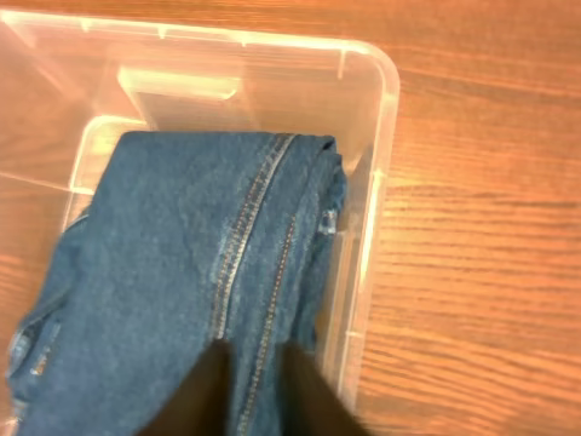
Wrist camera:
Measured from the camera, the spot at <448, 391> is 31 cm away.
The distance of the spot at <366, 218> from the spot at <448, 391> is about 19 cm.
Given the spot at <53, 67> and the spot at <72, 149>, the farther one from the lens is the spot at <72, 149>.
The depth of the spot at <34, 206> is 31 cm.
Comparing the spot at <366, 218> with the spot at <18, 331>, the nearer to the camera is the spot at <366, 218>.
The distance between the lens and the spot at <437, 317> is 32 cm.
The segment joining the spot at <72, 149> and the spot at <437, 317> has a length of 35 cm.
